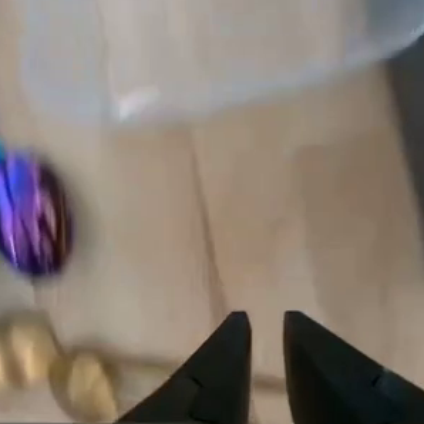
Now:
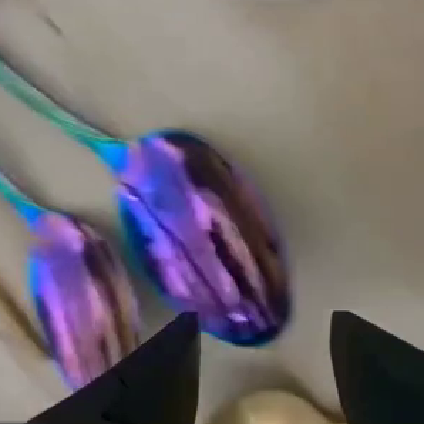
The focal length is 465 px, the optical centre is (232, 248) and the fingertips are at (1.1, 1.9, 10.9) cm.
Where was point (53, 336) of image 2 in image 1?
out of view
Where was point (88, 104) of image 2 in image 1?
out of view
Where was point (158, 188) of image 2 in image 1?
[19, 182]
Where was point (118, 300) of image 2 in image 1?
out of view
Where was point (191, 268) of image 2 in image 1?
[22, 229]
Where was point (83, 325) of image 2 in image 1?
out of view
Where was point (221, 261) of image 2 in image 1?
[38, 230]
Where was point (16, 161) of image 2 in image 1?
out of view
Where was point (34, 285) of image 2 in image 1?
out of view
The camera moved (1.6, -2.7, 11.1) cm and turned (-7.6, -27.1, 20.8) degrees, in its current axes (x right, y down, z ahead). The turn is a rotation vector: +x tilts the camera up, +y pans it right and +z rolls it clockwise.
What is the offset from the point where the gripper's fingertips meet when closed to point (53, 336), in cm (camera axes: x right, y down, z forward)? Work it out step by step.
Match in image 1: out of view, so can't triangulate
Depth by eye ~ 14.3 cm
Right of the camera = (x - centre x) * depth / focal length = (53 - 232) * 14.3 / 465 = -5.5 cm
Down from the camera = (y - centre y) * depth / focal length = (336 - 248) * 14.3 / 465 = 2.7 cm
Offset = (right, down, depth) - fingertips = (-5.5, 2.7, 14.3) - (1.1, 1.9, 10.9) = (-6.6, 0.8, 3.4) cm
Is that point where the fingertips would close? no
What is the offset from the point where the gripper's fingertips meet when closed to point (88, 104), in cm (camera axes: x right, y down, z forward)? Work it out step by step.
Match in image 1: out of view, so can't triangulate
Depth by eye ~ 13.4 cm
Right of the camera = (x - centre x) * depth / focal length = (88 - 232) * 13.4 / 465 = -4.1 cm
Down from the camera = (y - centre y) * depth / focal length = (104 - 248) * 13.4 / 465 = -4.1 cm
Offset = (right, down, depth) - fingertips = (-4.1, -4.1, 13.4) - (1.1, 1.9, 10.9) = (-5.2, -6.0, 2.5) cm
Is that point where the fingertips would close? no
